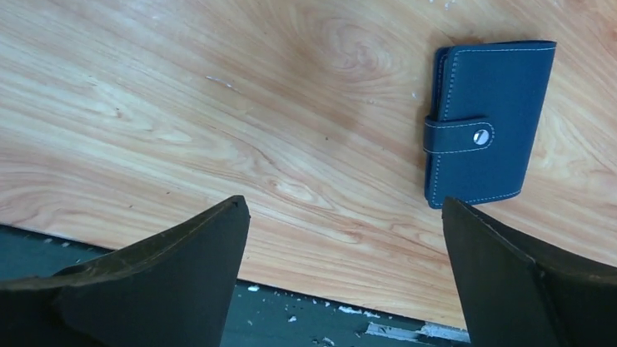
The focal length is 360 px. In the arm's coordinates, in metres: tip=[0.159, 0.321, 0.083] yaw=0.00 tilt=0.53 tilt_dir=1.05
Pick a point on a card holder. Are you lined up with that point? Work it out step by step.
Card holder: pixel (492, 76)
Spot straight below the gripper: (305, 146)
Gap right in the image ≈ 0.107 m
Gap up in the image ≈ 0.038 m
Image right, in the arm's axes = (cos(yaw), sin(yaw)) = (cos(0.00), sin(0.00)) = (1.000, 0.000)
Image up, in the arm's axes = (-sin(yaw), cos(yaw)) = (0.000, 1.000)
Move = gap right · image right + gap up · image up = 0.107 · (1.000, 0.000) + 0.038 · (0.000, 1.000) = (0.107, 0.038) m
Goal = tip + move = (0.159, 0.321) + (0.107, 0.038) = (0.266, 0.359) m
Distance to move = √(0.107² + 0.038²) = 0.114 m
Lined up (within 0.02 m)? 0.114 ≥ 0.02, so no
